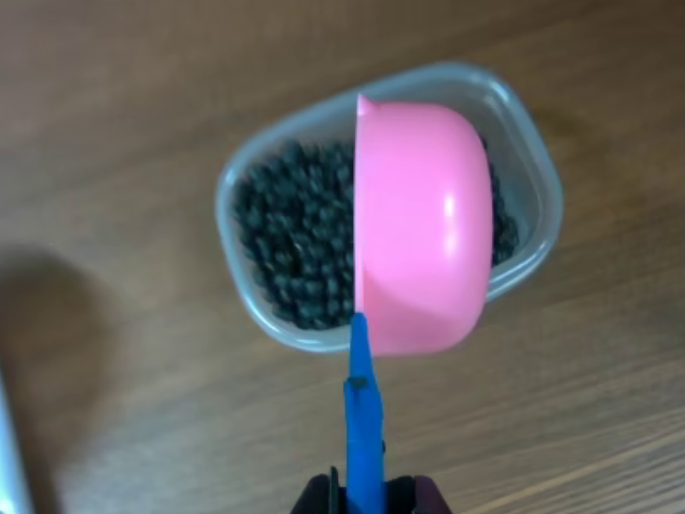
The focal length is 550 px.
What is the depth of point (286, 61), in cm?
36.3
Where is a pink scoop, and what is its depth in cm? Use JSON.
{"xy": [423, 200], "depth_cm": 13.6}
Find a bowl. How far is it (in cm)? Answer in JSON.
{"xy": [460, 87], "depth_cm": 27.4}
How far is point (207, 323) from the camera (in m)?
0.334
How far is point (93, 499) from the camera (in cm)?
32.1
